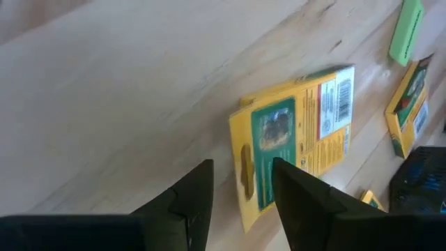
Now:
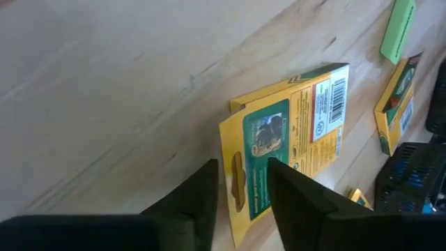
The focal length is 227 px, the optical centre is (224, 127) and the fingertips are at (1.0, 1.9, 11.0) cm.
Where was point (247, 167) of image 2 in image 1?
[255, 158]
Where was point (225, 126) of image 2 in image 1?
[234, 120]
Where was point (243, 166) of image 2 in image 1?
[252, 158]
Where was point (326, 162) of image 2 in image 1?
[334, 160]
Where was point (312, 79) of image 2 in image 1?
[317, 79]
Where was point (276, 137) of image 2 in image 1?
[283, 132]
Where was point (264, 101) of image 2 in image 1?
[271, 98]
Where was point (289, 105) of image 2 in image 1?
[295, 103]
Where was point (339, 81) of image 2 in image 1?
[345, 81]
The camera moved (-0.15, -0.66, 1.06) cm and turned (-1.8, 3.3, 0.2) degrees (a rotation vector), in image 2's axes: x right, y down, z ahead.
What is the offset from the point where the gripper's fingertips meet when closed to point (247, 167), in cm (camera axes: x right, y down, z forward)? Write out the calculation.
In image 1: (255, 158)
Lens distortion: small
With the camera's turn undone = (255, 158) rotated by (1.8, -3.3, -0.2) degrees = (242, 151)
Shift in y = 151 - 167 = -16 px
Pixels from centre = 151 - 127 = 24 px
Depth = (focal length * move down - pixels from centre * move ahead) / shift = (227 * (-0.66) - 24 * 1.06) / (-16) = (-149.82 - 25.44) / (-16) = -175.26 / (-16) = 11.0 cm
Right of the camera = (x - centre x) * depth / focal length = (247 - 224) * 11.0 / 227 = 1.1 cm
Down from the camera = (y - centre y) * depth / focal length = (167 - 127) * 11.0 / 227 = 1.9 cm
From the fingertips = (right, down, depth) - fingertips = (1.1, 1.9, 11.0) - (1.0, 1.9, 11.0) = (0.1, 0.0, 0.0) cm
Between the fingers? yes
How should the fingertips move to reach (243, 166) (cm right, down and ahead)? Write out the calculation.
In image 1: (252, 158)
Lens distortion: small, but the shift is too small to rely on once the turn is undone
Depth: about 10.6 cm
Right of the camera = (x - centre x) * depth / focal length = (243 - 224) * 10.6 / 227 = 0.9 cm
Down from the camera = (y - centre y) * depth / focal length = (166 - 127) * 10.6 / 227 = 1.8 cm
From the fingertips = (right, down, depth) - fingertips = (0.9, 1.8, 10.6) - (1.0, 1.9, 11.0) = (-0.1, -0.1, -0.4) cm
Between the fingers? yes
